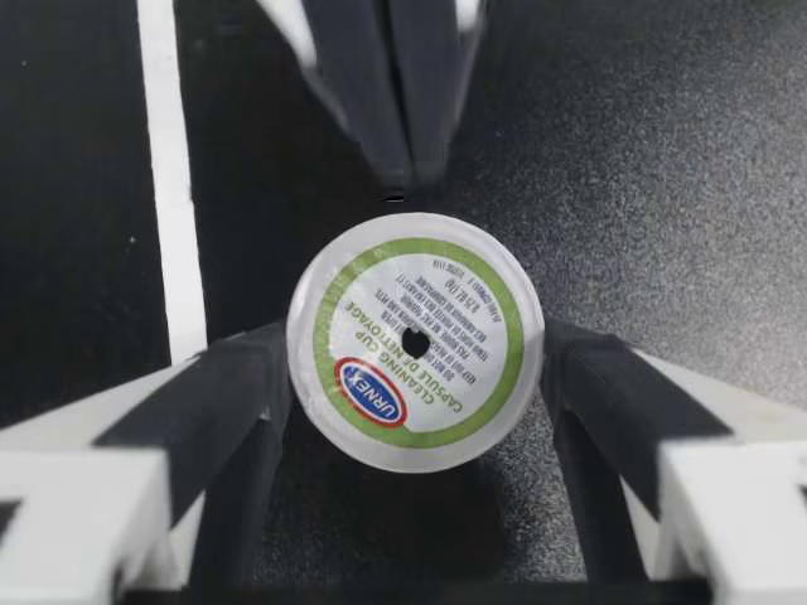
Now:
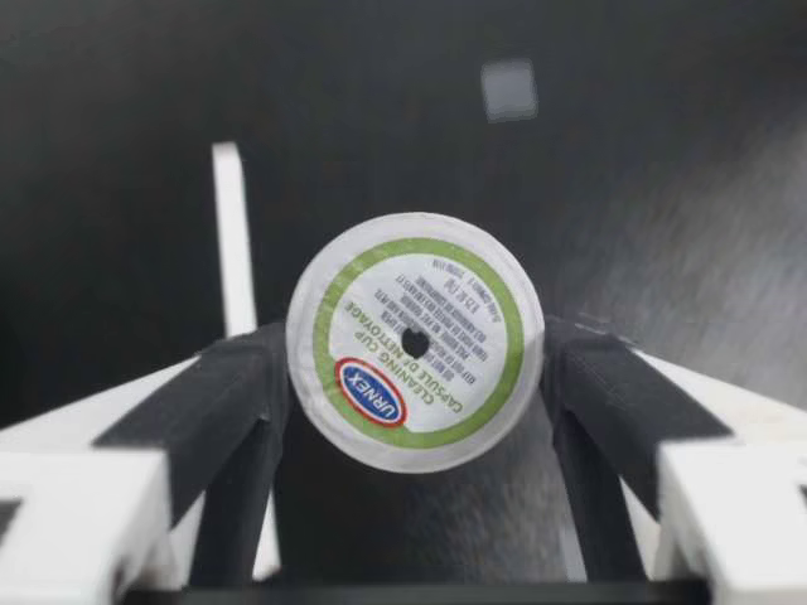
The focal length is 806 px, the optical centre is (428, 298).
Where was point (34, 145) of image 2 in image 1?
out of view
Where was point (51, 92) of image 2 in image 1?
out of view
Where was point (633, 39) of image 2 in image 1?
out of view
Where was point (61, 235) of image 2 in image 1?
out of view
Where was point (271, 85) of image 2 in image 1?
out of view
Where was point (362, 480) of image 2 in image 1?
hidden
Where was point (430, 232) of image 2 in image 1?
moved
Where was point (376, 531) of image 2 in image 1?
hidden
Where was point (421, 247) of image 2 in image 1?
moved
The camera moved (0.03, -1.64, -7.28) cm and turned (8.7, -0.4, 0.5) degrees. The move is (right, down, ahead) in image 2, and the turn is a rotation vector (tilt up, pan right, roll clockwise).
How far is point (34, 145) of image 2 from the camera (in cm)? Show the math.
Same point in image 1: out of view, so can't triangulate
Estimated depth ≈ 28.2 cm
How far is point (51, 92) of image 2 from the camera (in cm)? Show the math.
Same point in image 1: out of view, so can't triangulate
Estimated depth ≈ 28.7 cm
